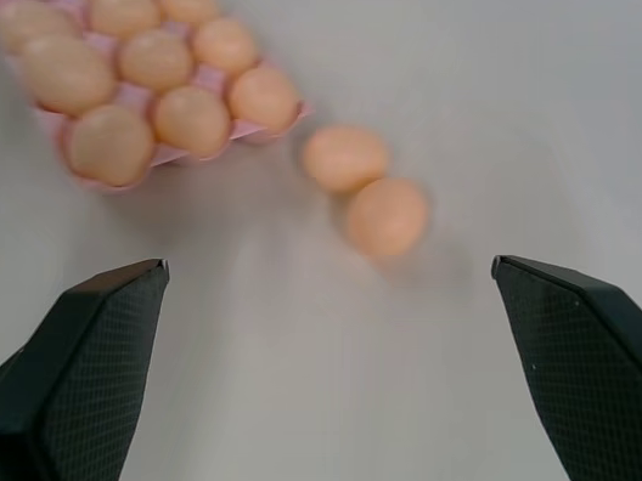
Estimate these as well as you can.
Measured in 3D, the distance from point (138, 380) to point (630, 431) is 8 cm.
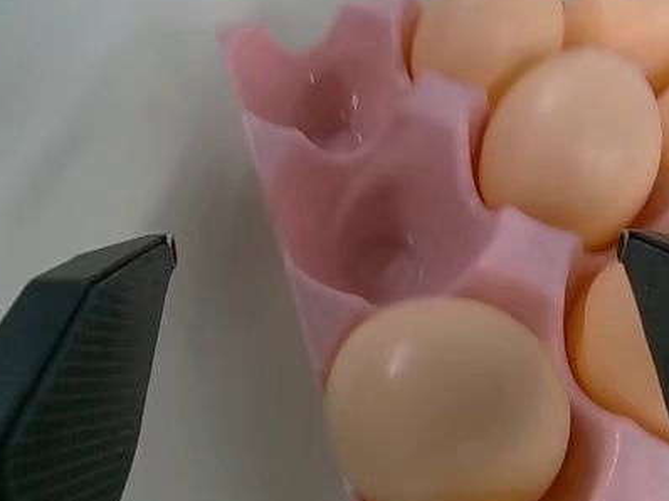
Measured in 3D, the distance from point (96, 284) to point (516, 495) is 8 cm.
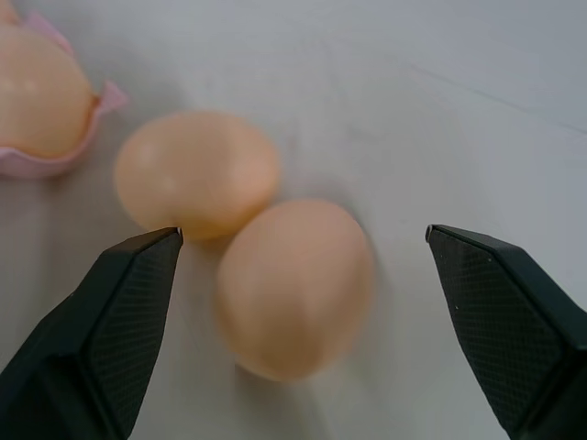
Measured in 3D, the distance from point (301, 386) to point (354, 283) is 3 cm.
